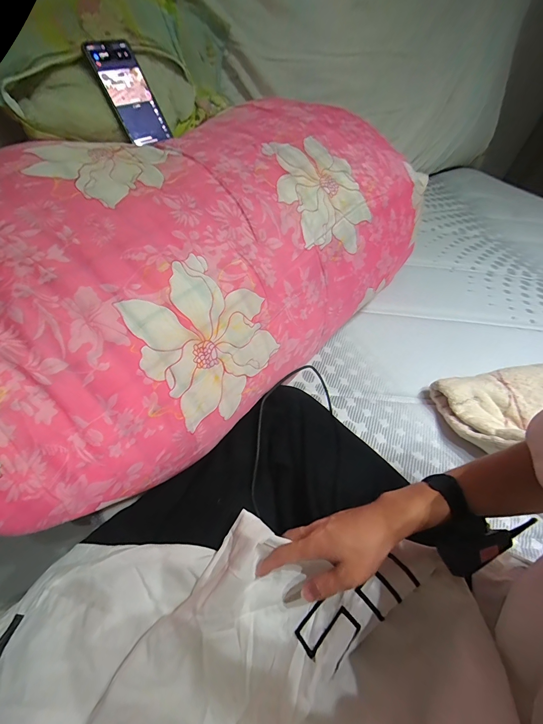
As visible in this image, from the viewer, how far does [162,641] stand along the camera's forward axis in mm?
349

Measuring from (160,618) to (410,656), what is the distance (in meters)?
0.279

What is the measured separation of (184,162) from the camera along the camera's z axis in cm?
45.8

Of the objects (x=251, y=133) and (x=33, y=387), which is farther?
(x=251, y=133)

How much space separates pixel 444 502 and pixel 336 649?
0.193 meters

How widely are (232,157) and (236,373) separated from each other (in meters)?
0.322

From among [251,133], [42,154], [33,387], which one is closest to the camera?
[33,387]

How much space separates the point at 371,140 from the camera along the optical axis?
617 millimetres

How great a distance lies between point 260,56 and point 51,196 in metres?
0.651

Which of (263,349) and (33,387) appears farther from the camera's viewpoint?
(263,349)

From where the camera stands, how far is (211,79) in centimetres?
68.4

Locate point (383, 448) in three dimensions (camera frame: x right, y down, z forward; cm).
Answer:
(21.3, 16.4, 61.1)

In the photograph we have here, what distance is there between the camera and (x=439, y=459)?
610 mm

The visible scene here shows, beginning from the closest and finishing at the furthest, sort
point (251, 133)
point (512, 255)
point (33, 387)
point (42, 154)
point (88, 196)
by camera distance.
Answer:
point (33, 387)
point (88, 196)
point (42, 154)
point (251, 133)
point (512, 255)

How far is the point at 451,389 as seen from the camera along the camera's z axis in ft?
2.076

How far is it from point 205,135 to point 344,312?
0.371 m

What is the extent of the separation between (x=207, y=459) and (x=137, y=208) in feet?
1.181

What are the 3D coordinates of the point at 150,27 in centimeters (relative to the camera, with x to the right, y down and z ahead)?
(-20.5, -56.8, 54.7)

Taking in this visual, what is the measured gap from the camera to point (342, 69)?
0.985 meters

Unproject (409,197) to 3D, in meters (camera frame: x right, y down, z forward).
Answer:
(0.284, -0.338, 0.662)

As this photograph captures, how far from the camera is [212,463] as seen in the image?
48.9 cm

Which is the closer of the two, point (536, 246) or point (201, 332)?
point (201, 332)

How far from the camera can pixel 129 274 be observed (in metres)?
0.370
